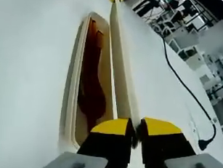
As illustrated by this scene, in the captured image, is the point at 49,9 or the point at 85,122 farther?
the point at 49,9

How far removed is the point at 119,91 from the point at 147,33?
0.459 metres

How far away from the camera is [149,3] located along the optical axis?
67.8cm

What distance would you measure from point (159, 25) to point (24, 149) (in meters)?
4.287

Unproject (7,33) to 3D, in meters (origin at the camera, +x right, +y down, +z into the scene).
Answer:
(-0.125, -0.049, 0.141)

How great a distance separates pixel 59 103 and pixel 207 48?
5840 millimetres

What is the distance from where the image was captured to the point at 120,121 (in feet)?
0.342

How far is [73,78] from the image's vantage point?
18.2 centimetres

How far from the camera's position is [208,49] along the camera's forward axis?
15.290 feet

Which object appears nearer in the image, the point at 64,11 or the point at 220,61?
the point at 64,11

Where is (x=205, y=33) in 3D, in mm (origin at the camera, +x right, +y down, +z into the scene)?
(3475, -1767, 4649)

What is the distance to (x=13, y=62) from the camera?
138 mm

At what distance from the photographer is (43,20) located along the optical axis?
0.644 ft

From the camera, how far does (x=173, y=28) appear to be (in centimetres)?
367.2

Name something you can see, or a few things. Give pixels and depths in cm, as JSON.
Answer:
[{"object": "raised lid", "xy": [122, 65], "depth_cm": 16.8}]

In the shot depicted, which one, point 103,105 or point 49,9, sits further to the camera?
point 49,9

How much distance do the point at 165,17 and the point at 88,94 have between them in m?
4.162

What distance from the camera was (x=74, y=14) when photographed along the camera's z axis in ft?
0.858
